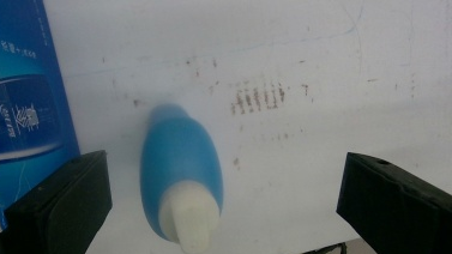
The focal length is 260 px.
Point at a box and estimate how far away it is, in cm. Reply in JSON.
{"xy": [11, 137], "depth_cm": 16.7}
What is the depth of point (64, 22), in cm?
27.4
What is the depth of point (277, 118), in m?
0.336
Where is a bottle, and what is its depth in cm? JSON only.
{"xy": [181, 177], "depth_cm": 15.0}
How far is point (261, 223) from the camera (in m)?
0.366
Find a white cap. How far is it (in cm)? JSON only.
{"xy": [190, 207], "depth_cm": 13.5}
